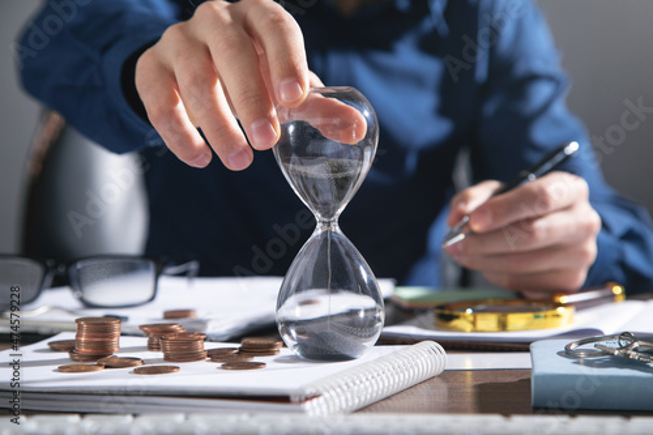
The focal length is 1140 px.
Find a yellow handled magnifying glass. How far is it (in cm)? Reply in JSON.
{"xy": [521, 311], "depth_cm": 63.4}
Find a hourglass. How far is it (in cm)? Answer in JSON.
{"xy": [329, 257], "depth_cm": 53.9}
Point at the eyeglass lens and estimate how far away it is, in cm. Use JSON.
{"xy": [114, 281], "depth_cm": 71.8}
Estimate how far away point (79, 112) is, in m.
0.864
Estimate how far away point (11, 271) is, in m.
0.713
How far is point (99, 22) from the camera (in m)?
0.804
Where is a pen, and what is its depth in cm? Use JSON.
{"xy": [515, 183], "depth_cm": 75.5}
